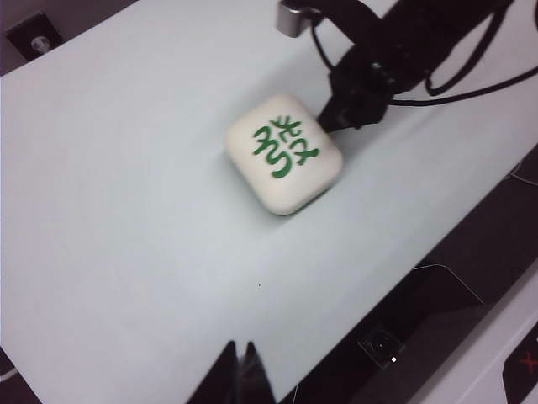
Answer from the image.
Looking at this photo, what's the depth of the foam mahjong @ (283, 152)?
A. 0.090 metres
B. 0.144 metres
C. 0.373 metres
D. 0.232 metres
-> C
Relative to where the hand is now, is the foam mahjong @ (283, 152) left or right?
A. left
B. right
-> B
